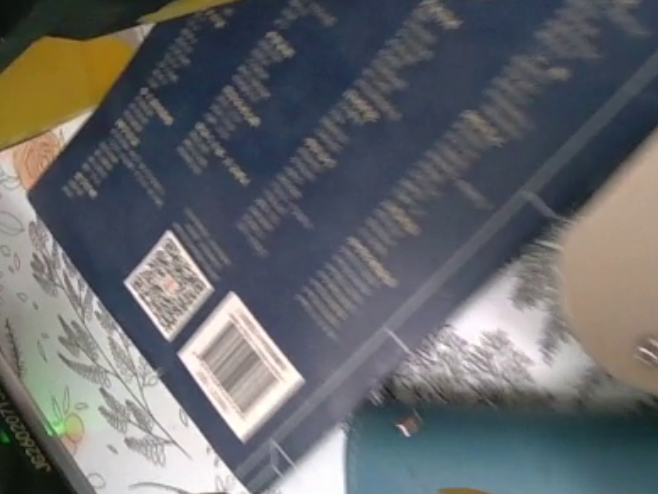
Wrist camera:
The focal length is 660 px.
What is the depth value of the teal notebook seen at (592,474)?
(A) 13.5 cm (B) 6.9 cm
A
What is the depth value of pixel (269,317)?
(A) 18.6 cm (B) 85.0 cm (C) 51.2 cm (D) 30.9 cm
A
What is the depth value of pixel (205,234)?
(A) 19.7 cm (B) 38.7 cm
A
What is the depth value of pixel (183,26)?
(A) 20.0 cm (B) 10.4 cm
A
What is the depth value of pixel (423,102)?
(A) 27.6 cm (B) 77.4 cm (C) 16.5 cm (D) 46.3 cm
C
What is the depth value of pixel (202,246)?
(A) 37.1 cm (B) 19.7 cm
B
